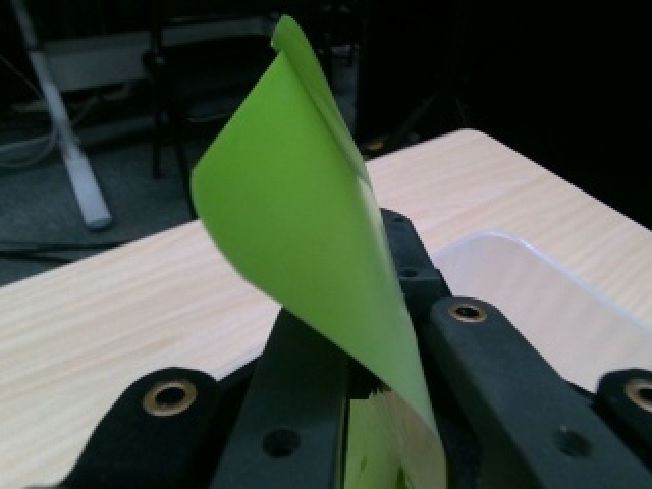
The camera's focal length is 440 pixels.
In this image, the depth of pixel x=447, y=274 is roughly 28.1 cm.
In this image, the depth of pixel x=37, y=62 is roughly 127.6 cm.
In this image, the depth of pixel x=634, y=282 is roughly 38.5 cm.
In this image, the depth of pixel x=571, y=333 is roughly 26.8 cm.
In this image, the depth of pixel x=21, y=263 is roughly 119.6 cm.
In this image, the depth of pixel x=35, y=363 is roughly 30.0 cm.
